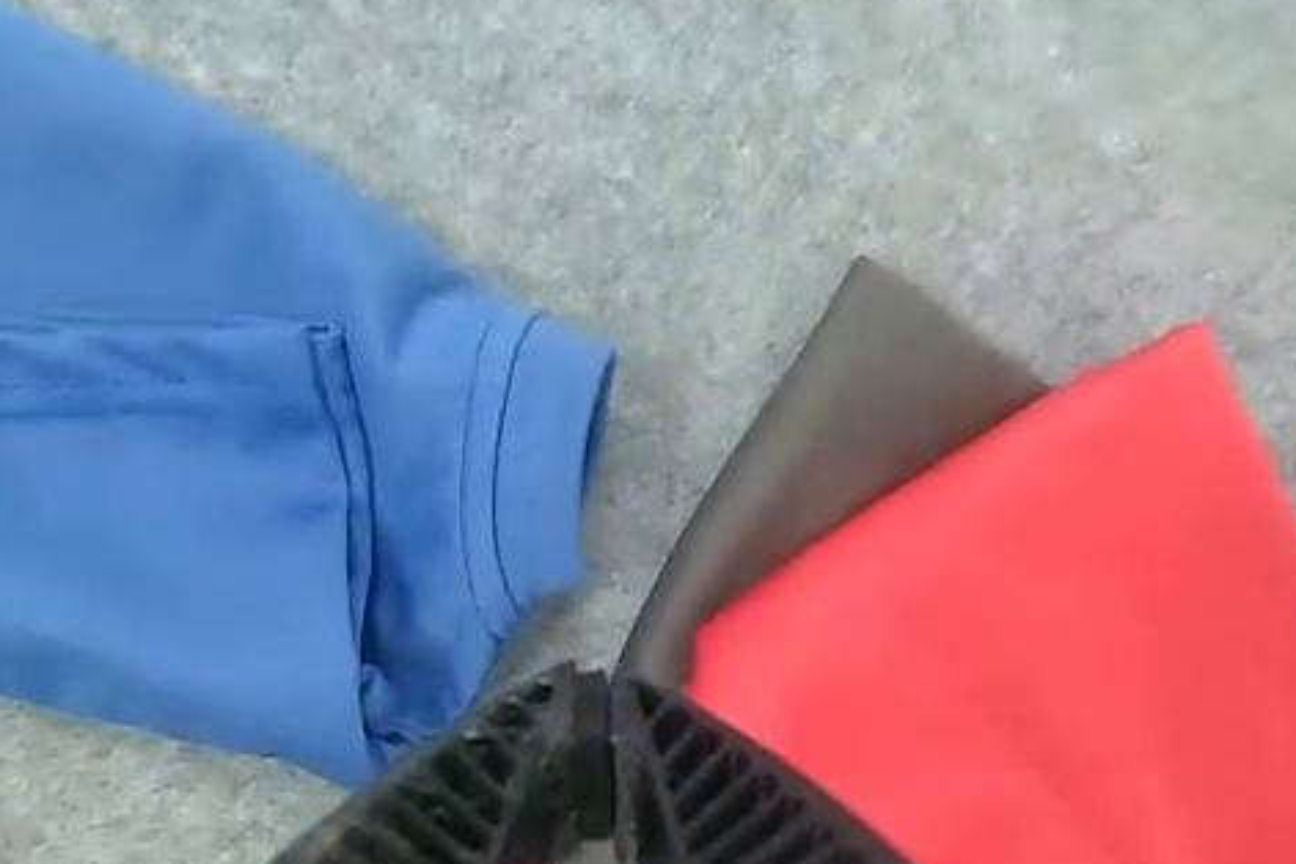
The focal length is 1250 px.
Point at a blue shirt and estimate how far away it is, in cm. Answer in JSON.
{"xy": [191, 455], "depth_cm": 24.5}
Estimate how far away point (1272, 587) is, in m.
0.273
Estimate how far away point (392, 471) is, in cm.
24.6
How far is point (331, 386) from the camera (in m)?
0.245
